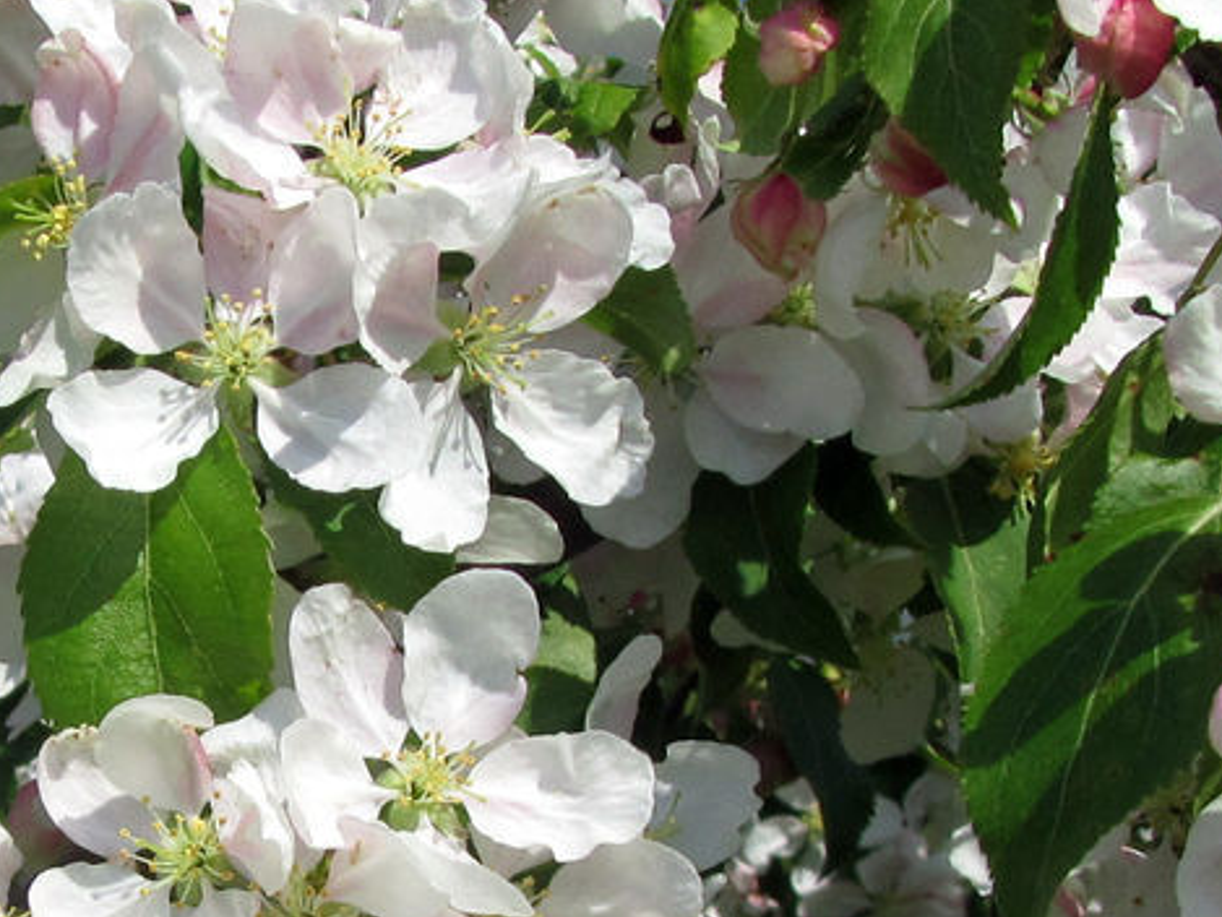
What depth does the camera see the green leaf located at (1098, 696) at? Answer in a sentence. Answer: The green leaf located at (1098, 696) sits 297 millimetres from the camera.
